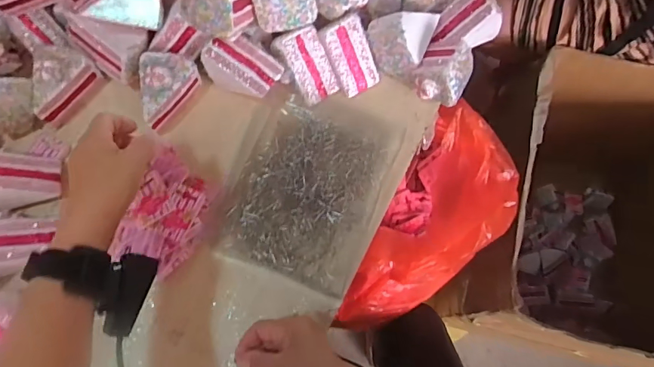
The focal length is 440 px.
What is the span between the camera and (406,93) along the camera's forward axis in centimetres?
59.7

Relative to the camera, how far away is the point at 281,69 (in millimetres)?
539

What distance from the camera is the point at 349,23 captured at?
0.54 meters

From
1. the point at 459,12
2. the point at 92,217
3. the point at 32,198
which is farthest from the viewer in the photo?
the point at 459,12

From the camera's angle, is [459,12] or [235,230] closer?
[235,230]

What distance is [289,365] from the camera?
0.42 meters

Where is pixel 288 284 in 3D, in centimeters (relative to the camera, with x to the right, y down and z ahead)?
(-4.5, 11.7, 50.7)

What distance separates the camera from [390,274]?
594 mm

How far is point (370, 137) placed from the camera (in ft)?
1.84

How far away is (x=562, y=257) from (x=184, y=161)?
1400 mm

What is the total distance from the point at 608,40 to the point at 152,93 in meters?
0.95

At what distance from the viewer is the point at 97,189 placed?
0.37 meters

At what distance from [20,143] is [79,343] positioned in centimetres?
34.5

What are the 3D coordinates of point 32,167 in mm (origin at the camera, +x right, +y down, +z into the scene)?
(-349, -19, 511)

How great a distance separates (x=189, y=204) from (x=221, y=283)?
3.91 inches

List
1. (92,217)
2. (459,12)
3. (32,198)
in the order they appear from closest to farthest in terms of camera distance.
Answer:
(92,217)
(32,198)
(459,12)

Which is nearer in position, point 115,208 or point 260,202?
point 115,208

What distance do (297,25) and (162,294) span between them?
35.0 centimetres

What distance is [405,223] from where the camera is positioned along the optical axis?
2.392 ft

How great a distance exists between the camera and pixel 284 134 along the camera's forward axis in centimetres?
54.8

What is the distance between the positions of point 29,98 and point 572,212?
1609 mm

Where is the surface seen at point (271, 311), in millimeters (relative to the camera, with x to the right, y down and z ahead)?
(-64, 146, 500)
